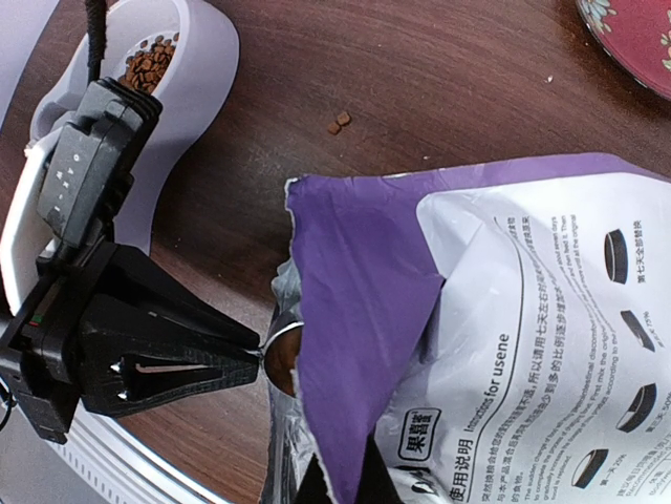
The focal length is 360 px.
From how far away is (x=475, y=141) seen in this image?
0.697 ft

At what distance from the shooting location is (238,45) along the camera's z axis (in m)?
0.240

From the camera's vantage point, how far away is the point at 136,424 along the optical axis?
262 mm

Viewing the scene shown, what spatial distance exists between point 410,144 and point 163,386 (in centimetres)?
19.8

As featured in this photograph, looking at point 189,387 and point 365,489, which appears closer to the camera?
point 365,489

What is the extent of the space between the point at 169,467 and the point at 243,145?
0.940 ft

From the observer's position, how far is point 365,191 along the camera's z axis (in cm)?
12.6

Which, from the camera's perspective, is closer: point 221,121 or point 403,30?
point 403,30

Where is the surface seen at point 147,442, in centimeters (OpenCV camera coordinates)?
(-17.7, 17.7, 26.0)

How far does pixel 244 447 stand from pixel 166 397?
0.430 ft

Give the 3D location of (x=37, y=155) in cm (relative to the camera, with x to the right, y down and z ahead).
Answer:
(-9.4, -2.9, 7.9)

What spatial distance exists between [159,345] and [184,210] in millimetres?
150

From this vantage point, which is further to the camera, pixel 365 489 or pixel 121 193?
pixel 121 193

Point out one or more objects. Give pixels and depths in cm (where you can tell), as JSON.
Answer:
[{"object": "red plate", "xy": [629, 32]}, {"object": "white bowl", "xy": [199, 84], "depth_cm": 21.6}, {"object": "table", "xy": [440, 63], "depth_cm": 21.5}]

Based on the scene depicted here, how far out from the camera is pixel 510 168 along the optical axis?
0.362ft

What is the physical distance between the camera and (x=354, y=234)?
10.6cm

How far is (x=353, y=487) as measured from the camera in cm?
6.4

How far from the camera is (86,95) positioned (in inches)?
3.21
